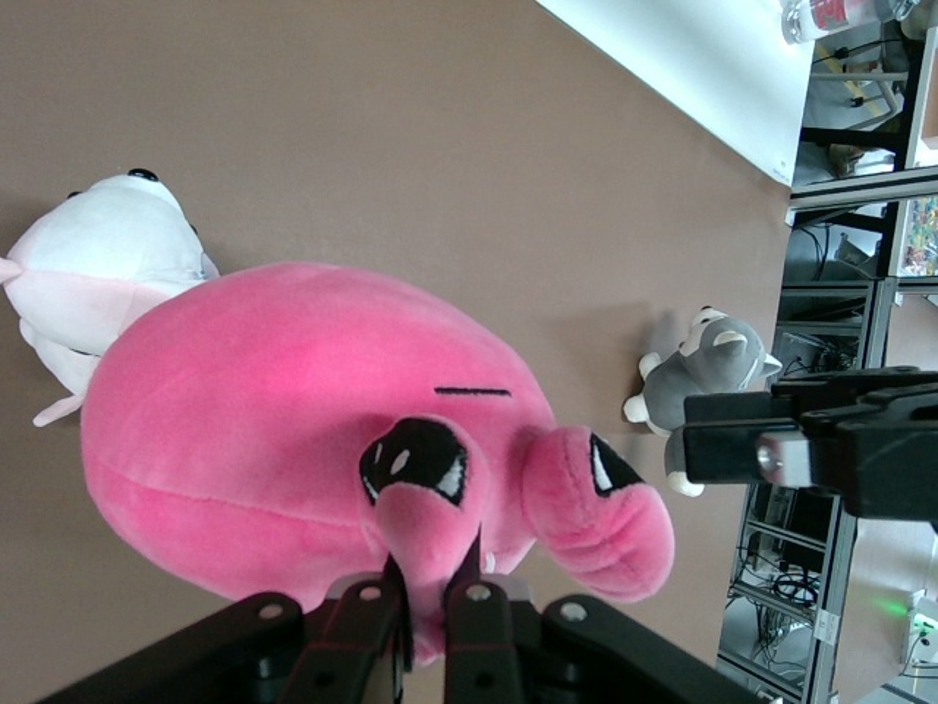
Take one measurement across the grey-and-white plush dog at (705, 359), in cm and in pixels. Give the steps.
Actual span ≈ 20.4 cm
Edges: (624, 408), (754, 331)
Span in the image = √((754 - 624)² + (408 - 331)²) = 151 px
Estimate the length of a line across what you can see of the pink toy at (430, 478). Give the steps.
Actual span ≈ 17.6 cm
Edges: (100, 366), (672, 561)
Span in the image = √((672 - 100)² + (561 - 366)²) = 604 px
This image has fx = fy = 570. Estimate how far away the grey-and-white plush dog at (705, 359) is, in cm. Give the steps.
Distance = focal length × actual span / span in the image = 570 × 20.4 / 151 = 77.0 cm
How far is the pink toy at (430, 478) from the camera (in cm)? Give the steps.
Distance = focal length × actual span / span in the image = 570 × 17.6 / 604 = 16.6 cm
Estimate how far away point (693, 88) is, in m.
0.870
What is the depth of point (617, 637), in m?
0.103
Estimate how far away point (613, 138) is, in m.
0.776
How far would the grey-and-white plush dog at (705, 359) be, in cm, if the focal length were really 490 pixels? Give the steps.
Distance = focal length × actual span / span in the image = 490 × 20.4 / 151 = 66.2 cm
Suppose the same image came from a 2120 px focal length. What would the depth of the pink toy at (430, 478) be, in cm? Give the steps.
Distance = focal length × actual span / span in the image = 2120 × 17.6 / 604 = 61.8 cm
